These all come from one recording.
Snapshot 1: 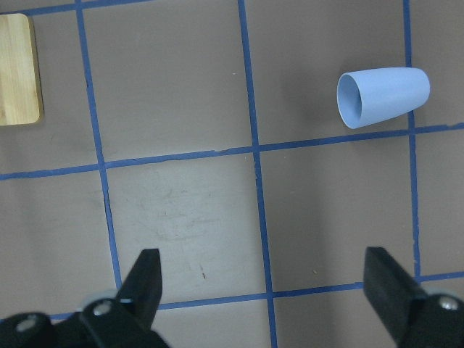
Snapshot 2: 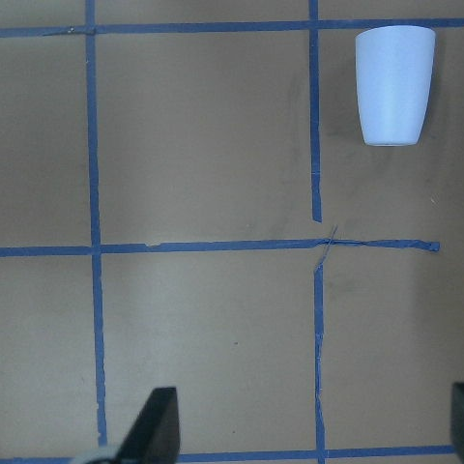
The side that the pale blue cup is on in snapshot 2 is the right.
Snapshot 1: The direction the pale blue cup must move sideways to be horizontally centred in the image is left.
